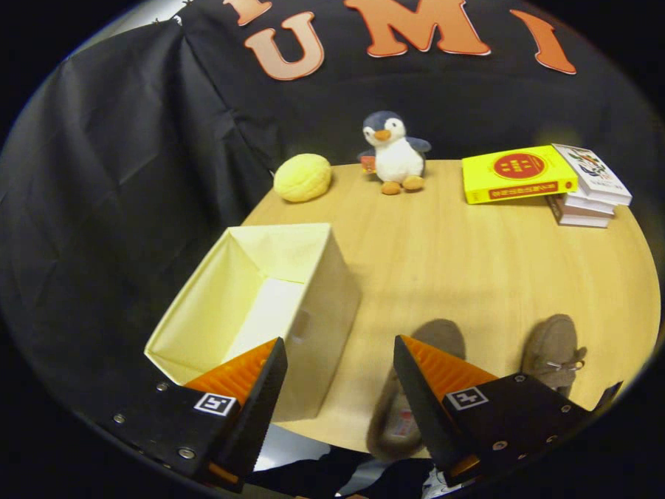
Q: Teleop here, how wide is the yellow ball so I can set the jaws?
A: Approximately 15.2 centimetres.
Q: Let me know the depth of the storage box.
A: Approximately 41.5 centimetres.
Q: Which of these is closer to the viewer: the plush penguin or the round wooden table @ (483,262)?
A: The round wooden table.
